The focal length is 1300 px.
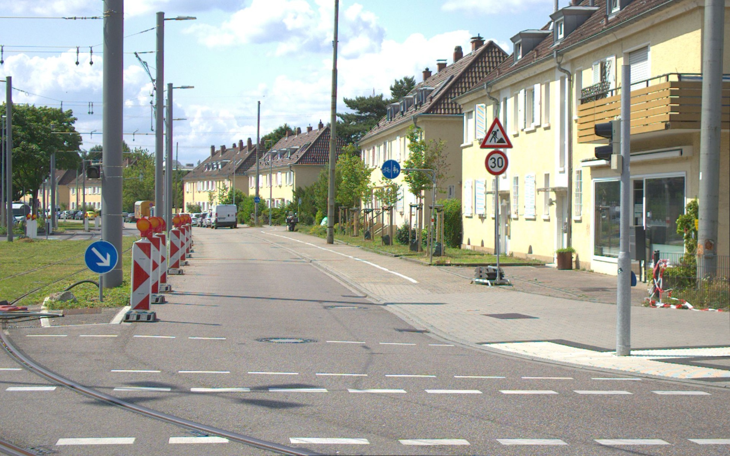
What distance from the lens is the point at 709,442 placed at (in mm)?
9458

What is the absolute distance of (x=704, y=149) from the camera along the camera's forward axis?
28.3 meters

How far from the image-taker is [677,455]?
8.77 metres

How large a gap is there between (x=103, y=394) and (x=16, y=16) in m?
16.7

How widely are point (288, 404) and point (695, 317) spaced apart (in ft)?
38.4

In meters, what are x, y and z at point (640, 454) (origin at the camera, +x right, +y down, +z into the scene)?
(1.86, 1.54, 8.73)

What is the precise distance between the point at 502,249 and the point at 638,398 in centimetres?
3735

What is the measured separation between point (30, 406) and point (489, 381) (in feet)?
15.6

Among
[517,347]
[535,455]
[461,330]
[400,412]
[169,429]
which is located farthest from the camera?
[461,330]

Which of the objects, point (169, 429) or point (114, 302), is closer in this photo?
point (169, 429)

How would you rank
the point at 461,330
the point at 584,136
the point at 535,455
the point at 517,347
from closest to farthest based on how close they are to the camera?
the point at 535,455
the point at 517,347
the point at 461,330
the point at 584,136

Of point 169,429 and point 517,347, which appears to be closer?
point 169,429

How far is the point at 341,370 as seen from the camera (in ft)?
45.4

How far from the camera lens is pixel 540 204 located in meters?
43.1

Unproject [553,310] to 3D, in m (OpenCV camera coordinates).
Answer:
(3.33, 1.51, 22.77)

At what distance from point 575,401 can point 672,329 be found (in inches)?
311

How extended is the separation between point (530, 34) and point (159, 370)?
3722 cm

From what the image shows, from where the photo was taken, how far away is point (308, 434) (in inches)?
365

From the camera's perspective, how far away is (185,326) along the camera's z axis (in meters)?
18.4

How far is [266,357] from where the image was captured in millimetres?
15023

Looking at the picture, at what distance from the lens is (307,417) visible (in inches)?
398

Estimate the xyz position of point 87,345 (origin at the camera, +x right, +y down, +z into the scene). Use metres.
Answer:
(-3.31, 1.46, 15.66)

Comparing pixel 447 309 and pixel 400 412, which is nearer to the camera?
pixel 400 412
